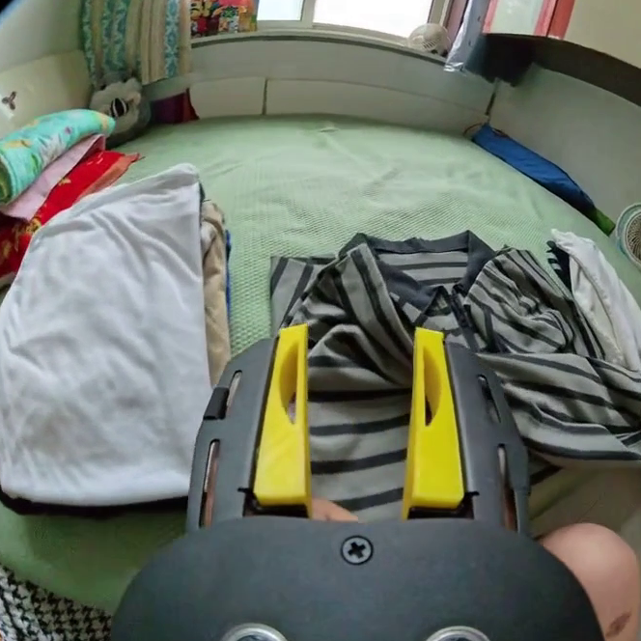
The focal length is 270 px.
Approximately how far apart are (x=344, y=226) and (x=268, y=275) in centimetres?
15.4

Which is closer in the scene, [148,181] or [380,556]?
[380,556]

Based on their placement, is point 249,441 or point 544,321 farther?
point 544,321

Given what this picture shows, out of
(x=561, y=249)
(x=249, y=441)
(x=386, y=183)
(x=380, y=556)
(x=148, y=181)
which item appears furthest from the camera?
(x=386, y=183)

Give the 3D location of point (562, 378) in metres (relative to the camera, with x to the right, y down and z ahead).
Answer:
(0.257, 0.058, 0.211)

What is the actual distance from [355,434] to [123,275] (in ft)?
0.811

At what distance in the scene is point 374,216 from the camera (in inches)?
17.34

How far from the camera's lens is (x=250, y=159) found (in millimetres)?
618

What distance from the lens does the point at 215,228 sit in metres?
0.288

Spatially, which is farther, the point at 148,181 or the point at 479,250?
the point at 479,250

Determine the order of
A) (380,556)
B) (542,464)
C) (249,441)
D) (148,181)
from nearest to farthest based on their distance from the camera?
(380,556) < (249,441) < (542,464) < (148,181)

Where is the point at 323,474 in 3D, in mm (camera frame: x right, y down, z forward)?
(0, 121, 194)

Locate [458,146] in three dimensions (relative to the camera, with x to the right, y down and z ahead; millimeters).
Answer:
(559, -773, 949)

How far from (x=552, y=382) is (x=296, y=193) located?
49.6cm

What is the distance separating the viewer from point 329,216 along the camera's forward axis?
0.431 metres

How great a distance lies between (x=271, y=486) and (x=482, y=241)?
18.55 inches

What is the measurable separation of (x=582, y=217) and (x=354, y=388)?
1096mm

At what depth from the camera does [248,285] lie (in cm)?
32.4

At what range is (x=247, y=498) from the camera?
0.060 metres

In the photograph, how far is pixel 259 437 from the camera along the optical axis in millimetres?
75

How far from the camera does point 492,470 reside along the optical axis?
0.188 feet

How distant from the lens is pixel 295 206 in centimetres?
44.9

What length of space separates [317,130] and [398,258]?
0.786 m
